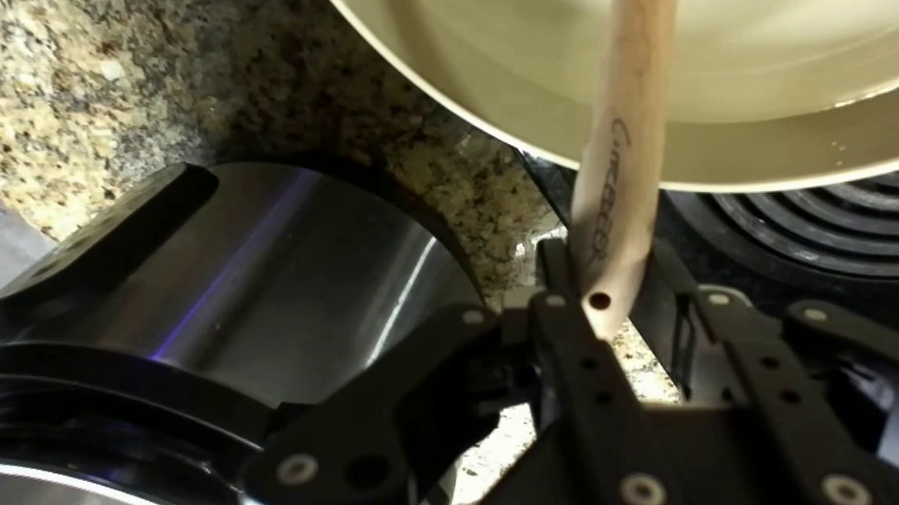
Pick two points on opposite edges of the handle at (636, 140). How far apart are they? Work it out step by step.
Real size ≈ 1.9 cm
Endpoints: (591, 133), (663, 145)
Size in the image = √((663 - 591)² + (145 - 133)²) = 73 px
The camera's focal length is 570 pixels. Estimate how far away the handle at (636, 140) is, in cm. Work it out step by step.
Distance from the camera = focal length · real size / size in the image = 570 · 1.9 / 73 = 14.8 cm
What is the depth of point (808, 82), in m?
0.201
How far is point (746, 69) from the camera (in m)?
0.205
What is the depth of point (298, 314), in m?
0.249
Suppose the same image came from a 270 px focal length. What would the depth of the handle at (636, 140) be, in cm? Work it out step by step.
Distance from the camera = focal length · real size / size in the image = 270 · 1.9 / 73 = 7.0 cm
